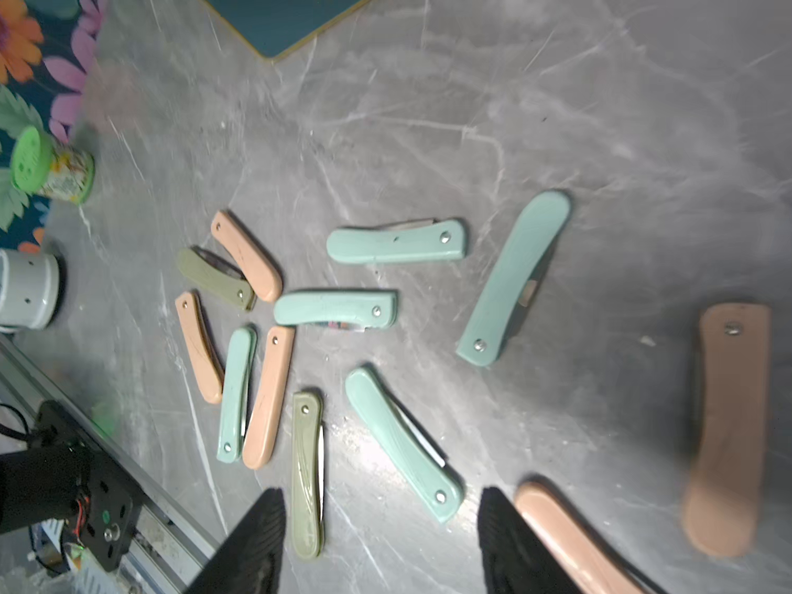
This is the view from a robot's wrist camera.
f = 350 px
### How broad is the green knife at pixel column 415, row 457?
Around 2.4 cm

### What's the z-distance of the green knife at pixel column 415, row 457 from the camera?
Around 20.4 cm

